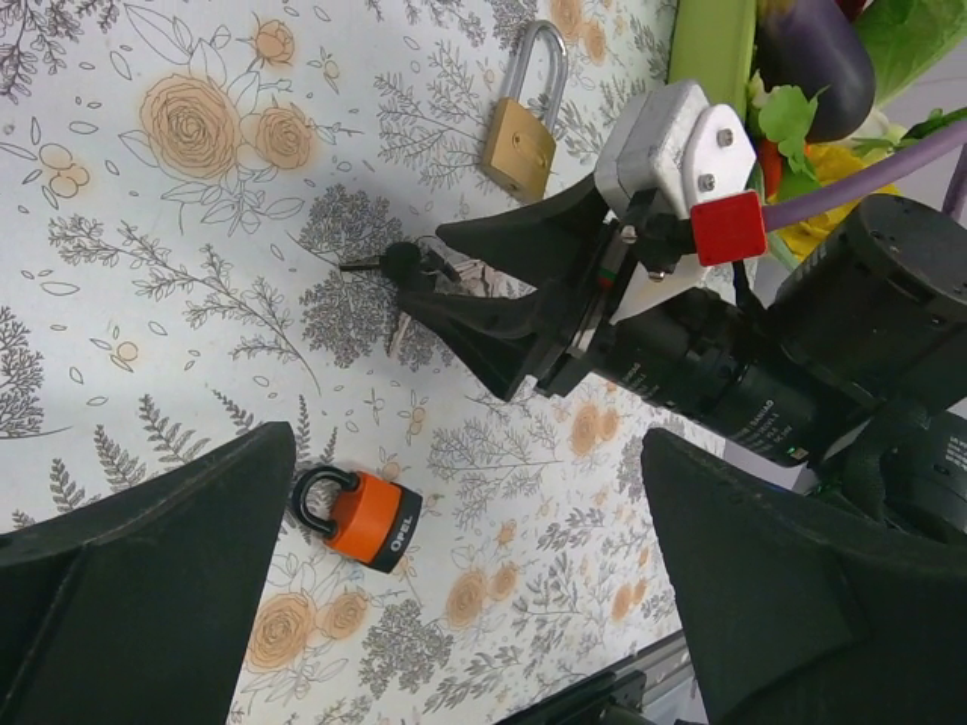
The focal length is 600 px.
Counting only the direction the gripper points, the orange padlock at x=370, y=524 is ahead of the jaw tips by 51 mm.
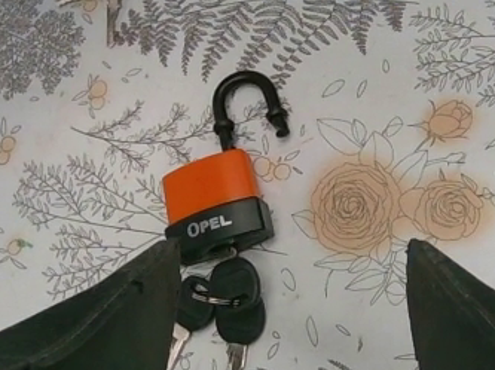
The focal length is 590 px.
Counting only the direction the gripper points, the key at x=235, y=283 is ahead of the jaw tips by 44 mm.
